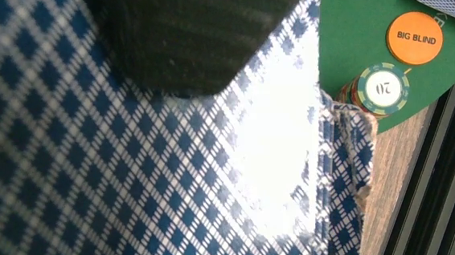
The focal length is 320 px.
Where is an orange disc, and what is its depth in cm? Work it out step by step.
Pixel: (414, 35)
Opposite edges: (387, 38), (442, 38)
Size in the image = 442 − 387 = 55 px
Real size ≈ 5.0 cm
Distance from the camera = focal length × real size ÷ size in the image = 320 × 5.0 ÷ 55 = 29.1 cm
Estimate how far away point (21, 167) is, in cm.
3.6
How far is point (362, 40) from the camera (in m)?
0.285
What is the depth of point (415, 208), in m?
0.282
